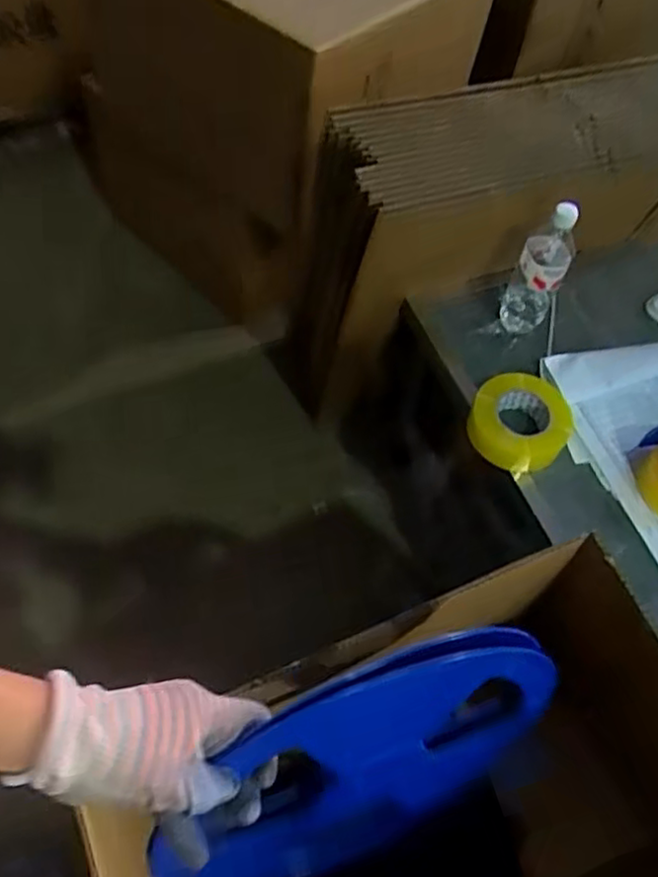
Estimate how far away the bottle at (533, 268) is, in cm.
101.7
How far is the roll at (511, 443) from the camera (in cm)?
98.4
